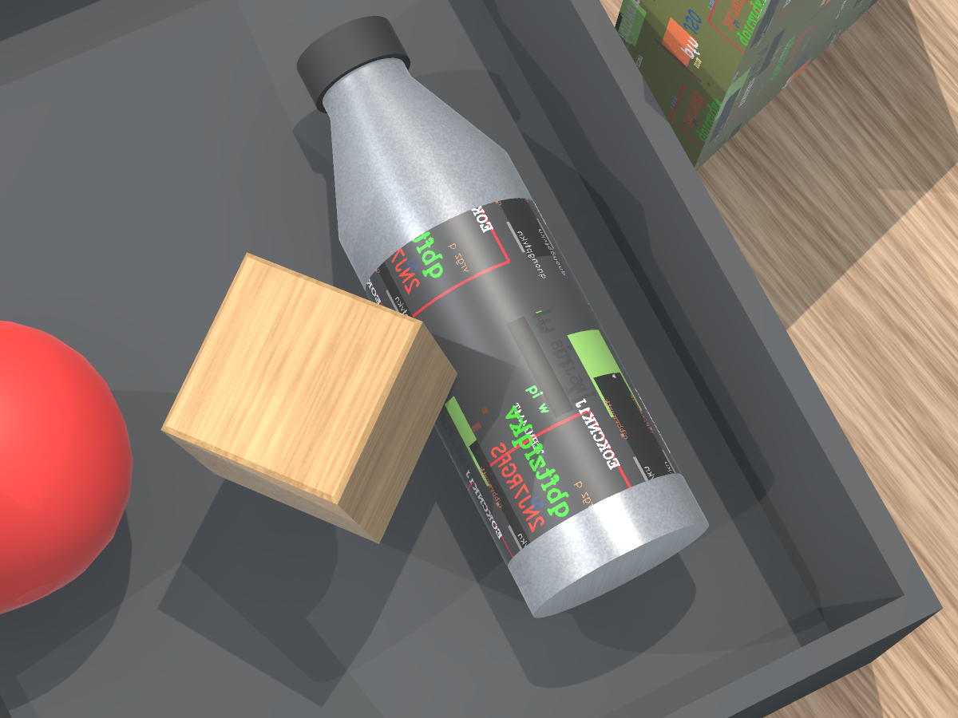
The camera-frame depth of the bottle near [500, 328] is 61.1 cm.
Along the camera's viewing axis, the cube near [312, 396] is 56.7 cm out.
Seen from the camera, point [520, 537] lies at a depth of 60.7 cm.
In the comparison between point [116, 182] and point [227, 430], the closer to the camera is point [227, 430].
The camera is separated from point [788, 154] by 69.5 cm.
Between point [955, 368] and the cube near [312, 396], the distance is 21.2 cm.
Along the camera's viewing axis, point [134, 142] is 67.6 cm out.
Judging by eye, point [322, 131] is 68.2 cm from the camera.
